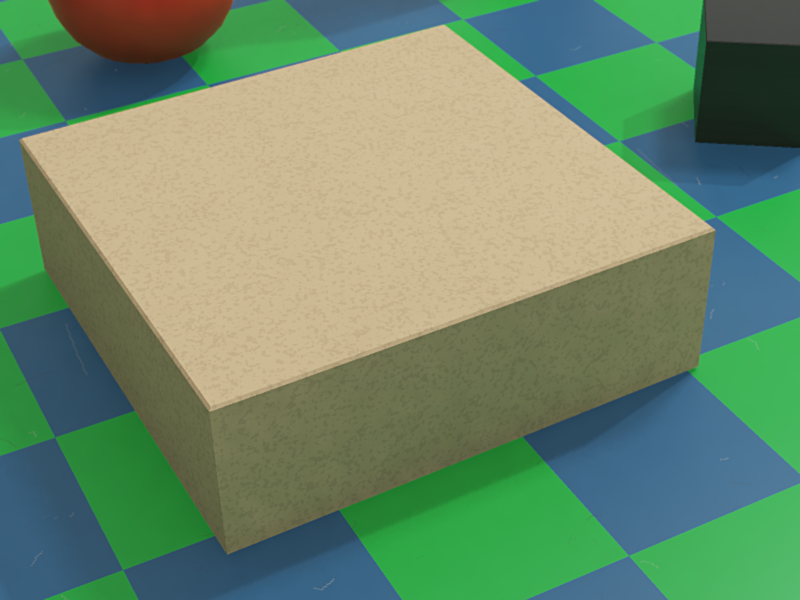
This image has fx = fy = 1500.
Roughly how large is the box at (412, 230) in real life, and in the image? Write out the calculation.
Actual size ≈ 16.7 cm
Edges: (101, 356), (611, 151)
Size in the image = √((611 - 101)² + (356 - 151)²) = 550 px
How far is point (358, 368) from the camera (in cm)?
38.3
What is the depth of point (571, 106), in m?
0.585
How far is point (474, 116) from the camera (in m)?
0.478
